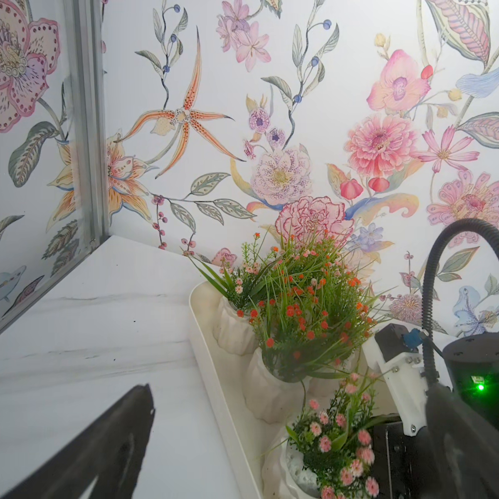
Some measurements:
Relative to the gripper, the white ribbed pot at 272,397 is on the left.
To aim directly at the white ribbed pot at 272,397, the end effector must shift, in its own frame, down.
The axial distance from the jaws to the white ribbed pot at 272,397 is 18.4 cm.
